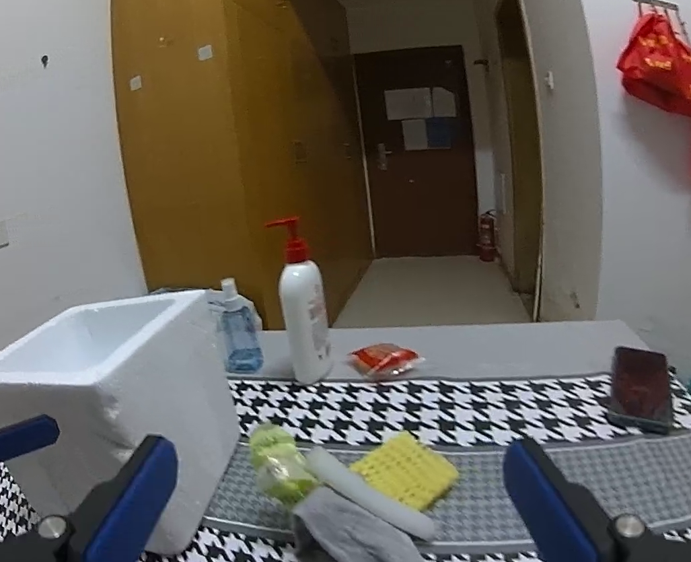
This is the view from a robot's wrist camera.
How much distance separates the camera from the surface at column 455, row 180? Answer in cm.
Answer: Around 376.3 cm.
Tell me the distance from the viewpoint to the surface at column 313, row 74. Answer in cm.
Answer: About 241.4 cm from the camera.
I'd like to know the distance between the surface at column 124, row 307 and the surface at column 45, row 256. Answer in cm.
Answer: Looks like 119.9 cm.
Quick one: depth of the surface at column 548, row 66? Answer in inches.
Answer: I'd estimate 58.9 in.
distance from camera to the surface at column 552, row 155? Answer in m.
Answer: 1.685 m.
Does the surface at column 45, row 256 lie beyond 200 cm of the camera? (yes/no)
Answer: No.
